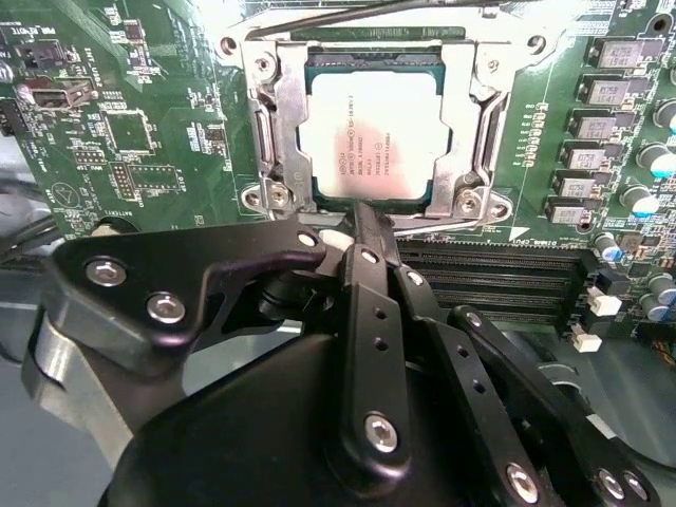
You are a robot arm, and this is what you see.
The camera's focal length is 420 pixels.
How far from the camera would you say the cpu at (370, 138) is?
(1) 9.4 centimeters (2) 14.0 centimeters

(2) 14.0 centimeters

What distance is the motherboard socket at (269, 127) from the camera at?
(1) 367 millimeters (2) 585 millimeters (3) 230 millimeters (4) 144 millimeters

(4) 144 millimeters

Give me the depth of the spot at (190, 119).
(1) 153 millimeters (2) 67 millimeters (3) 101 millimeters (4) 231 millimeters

(1) 153 millimeters

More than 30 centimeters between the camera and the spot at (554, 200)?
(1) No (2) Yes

(1) No

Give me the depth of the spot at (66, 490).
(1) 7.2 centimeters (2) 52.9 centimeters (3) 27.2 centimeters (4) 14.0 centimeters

(4) 14.0 centimeters

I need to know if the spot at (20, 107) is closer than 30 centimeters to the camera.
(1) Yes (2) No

(1) Yes

